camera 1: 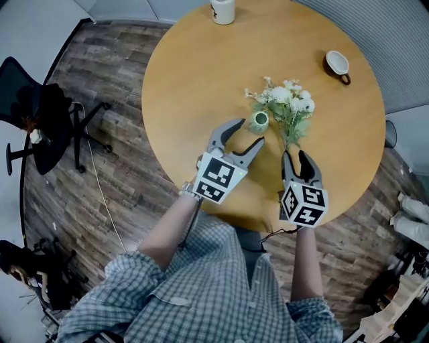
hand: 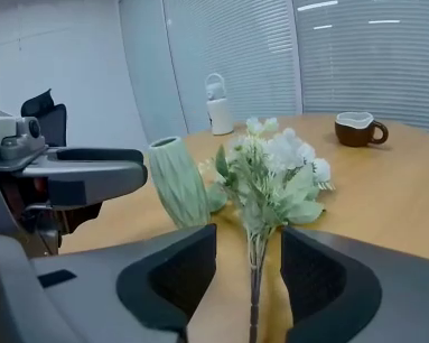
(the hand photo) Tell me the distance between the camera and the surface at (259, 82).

833 mm

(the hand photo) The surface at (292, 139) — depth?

188 mm

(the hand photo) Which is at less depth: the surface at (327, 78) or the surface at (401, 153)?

the surface at (401, 153)

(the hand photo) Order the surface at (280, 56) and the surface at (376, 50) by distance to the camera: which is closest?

the surface at (376, 50)

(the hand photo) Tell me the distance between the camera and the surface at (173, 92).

1435 mm

